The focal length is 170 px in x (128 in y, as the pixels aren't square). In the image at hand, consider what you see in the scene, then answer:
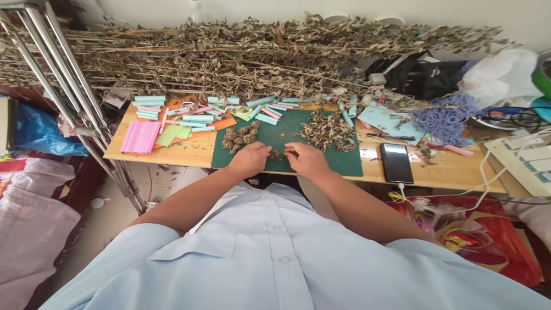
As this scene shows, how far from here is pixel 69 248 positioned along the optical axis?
0.786m

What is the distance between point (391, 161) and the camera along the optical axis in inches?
23.60

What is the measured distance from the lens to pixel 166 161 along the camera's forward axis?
1.539ft

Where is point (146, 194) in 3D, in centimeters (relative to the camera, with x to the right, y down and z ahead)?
(-88.3, 36.2, 103.1)

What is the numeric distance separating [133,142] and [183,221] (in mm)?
354

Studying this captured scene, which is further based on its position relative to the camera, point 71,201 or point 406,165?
point 71,201

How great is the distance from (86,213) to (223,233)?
136.6cm

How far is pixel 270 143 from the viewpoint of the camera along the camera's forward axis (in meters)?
0.546

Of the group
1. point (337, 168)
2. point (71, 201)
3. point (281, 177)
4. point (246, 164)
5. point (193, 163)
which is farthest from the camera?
point (71, 201)

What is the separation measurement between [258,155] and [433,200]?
3.349 feet

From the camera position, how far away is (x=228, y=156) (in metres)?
0.510

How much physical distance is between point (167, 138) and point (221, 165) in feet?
0.686

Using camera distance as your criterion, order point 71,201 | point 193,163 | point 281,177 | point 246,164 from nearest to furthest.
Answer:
point 246,164 < point 193,163 < point 281,177 < point 71,201

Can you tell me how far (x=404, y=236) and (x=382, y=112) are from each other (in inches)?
17.98

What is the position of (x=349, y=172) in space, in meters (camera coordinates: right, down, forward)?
(0.211, 0.070, 0.573)

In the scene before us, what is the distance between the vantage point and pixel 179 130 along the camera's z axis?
51.9 cm

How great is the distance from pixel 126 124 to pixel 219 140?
0.322 metres

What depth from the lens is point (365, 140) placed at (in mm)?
636

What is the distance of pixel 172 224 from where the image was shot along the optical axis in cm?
30.5

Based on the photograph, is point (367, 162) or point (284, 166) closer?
point (284, 166)

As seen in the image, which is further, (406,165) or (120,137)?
(406,165)

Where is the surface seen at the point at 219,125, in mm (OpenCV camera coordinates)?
(-183, -126, 546)

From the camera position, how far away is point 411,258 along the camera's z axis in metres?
0.225
